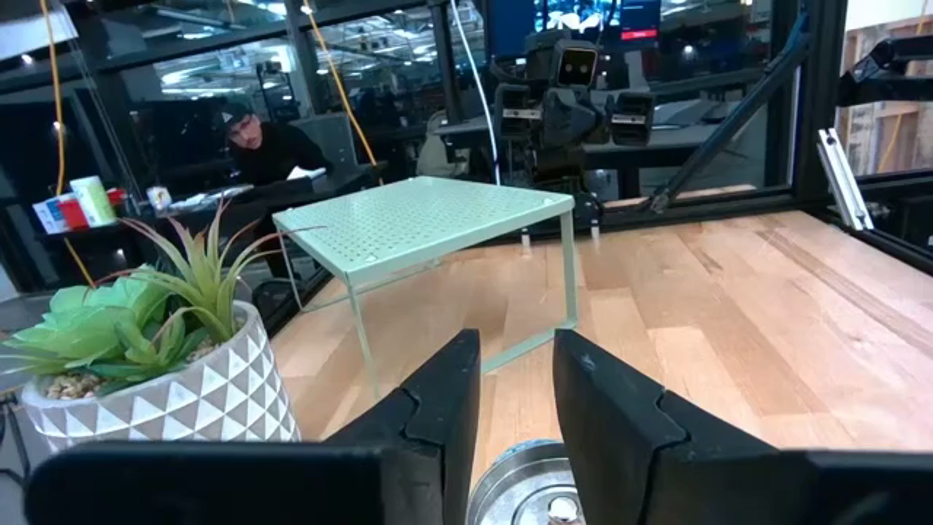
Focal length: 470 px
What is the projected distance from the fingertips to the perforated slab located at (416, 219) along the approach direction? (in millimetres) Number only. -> 343
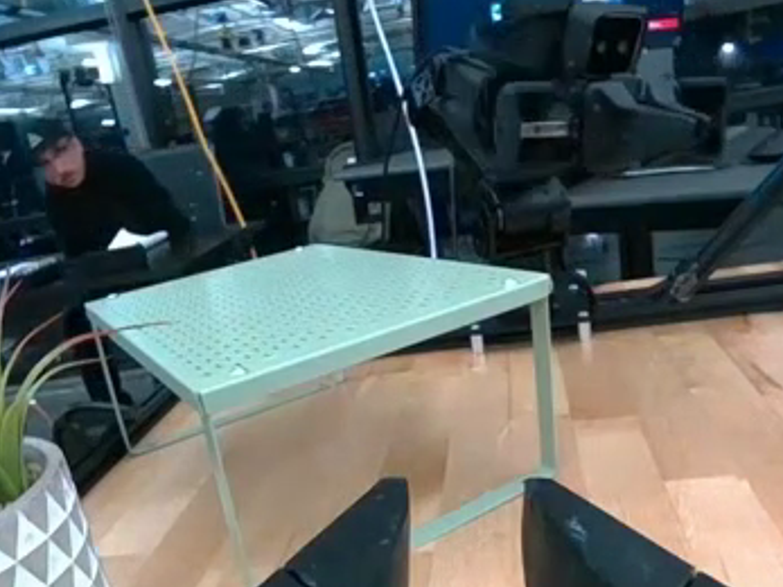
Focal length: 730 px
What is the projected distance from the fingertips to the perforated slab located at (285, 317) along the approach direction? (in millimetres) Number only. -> 340
